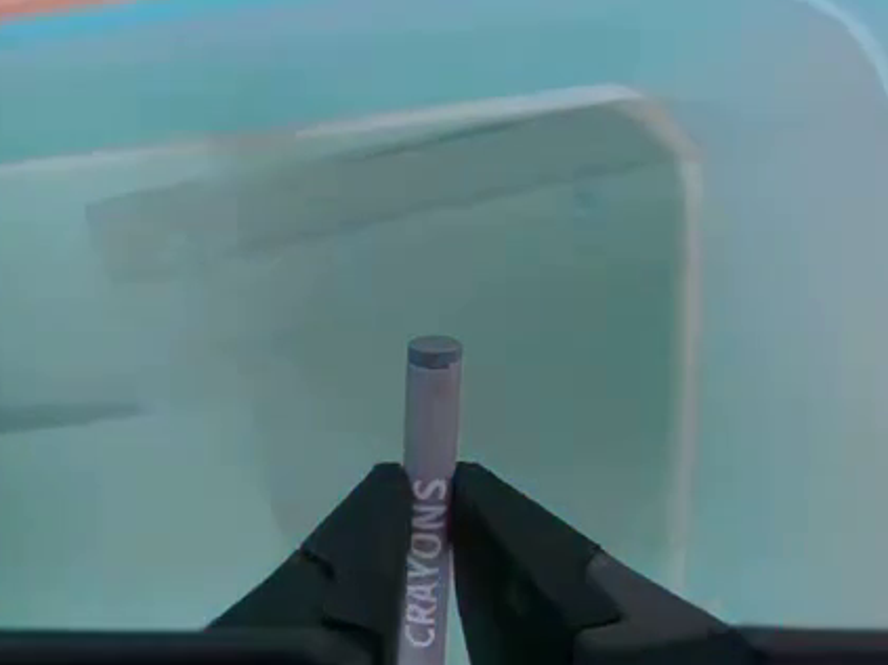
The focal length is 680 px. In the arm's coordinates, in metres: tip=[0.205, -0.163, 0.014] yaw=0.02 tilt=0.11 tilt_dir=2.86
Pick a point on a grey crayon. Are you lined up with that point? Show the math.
Grey crayon: at (433, 405)
Going straight down, the gripper lands at: (442, 430)
Offset right in the picture ≈ -0.001 m
Offset up in the picture ≈ 0.018 m
Picture right, in the arm's axes = (cos(yaw), sin(yaw)) = (cos(0.02), sin(0.02)) = (1.000, 0.020)
Picture up, in the arm's axes = (-sin(yaw), cos(yaw)) = (-0.020, 1.000)
Move = offset right * picture right + offset up * picture up = -0.001 * (1.000, 0.020) + 0.018 * (-0.020, 1.000) = (-0.001, 0.018) m
Target = tip + move = (0.205, -0.163) + (-0.001, 0.018) = (0.204, -0.145) m
Distance to move = sqrt((-0.001)^2 + 0.018^2) = 0.018 m
Lined up (within 0.02 m)? 0.018 < 0.02, so yes
